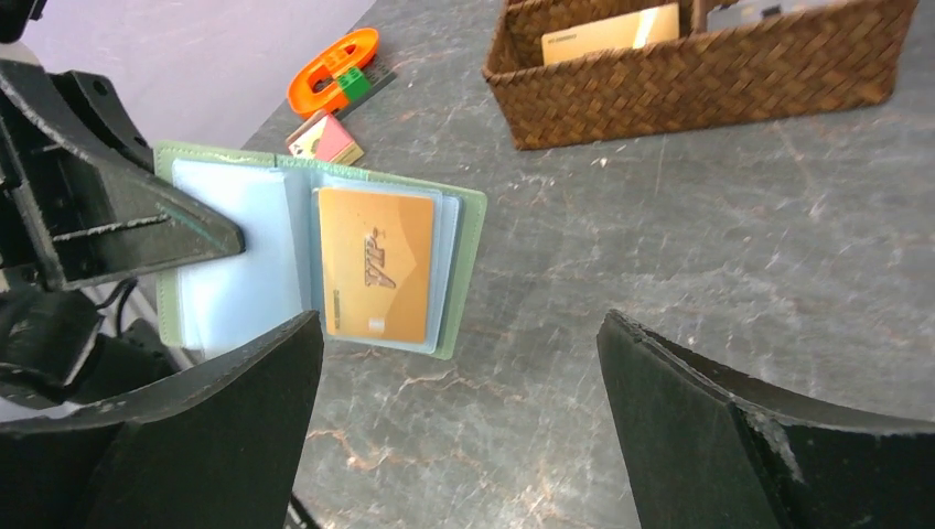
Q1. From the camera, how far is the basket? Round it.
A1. 29 cm.

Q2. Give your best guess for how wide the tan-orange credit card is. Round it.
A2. 5 cm.

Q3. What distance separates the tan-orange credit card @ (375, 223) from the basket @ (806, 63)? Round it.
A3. 28 cm.

